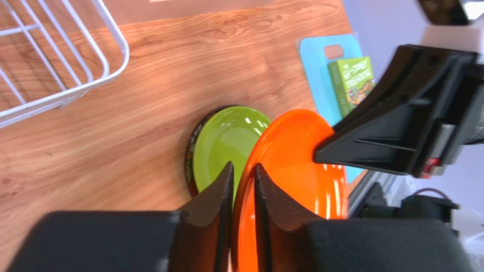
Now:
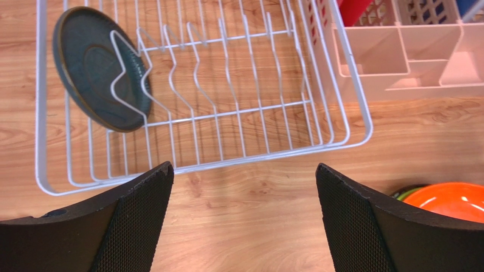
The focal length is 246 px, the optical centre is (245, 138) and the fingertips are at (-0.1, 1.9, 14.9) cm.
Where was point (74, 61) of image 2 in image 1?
out of view
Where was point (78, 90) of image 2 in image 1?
out of view
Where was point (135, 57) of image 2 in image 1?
out of view
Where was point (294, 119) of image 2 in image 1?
[25, 62]
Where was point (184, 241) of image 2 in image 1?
out of view
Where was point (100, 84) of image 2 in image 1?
out of view
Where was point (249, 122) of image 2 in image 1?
out of view
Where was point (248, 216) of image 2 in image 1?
out of view
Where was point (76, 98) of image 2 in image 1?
out of view
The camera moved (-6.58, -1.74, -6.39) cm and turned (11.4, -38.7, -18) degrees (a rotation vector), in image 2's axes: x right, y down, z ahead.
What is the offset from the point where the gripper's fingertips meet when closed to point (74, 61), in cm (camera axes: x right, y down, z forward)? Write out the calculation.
In image 1: out of view, so can't triangulate
Depth ≈ 23.9 cm
Right of the camera ≈ -16.8 cm
Down from the camera ≈ -7.6 cm
From the fingertips = (right, down, depth) - fingertips = (-16.8, -7.6, 23.9) - (-0.1, 1.9, 14.9) = (-16.7, -9.5, 9.0) cm
Would the fingertips close on that exact spot? no
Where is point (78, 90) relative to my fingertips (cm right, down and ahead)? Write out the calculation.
In image 1: out of view, so can't triangulate
Depth ≈ 22.4 cm
Right of the camera ≈ -15.4 cm
Down from the camera ≈ -4.4 cm
From the fingertips = (right, down, depth) - fingertips = (-15.4, -4.4, 22.4) - (-0.1, 1.9, 14.9) = (-15.3, -6.3, 7.5) cm
Would the fingertips close on that exact spot? no
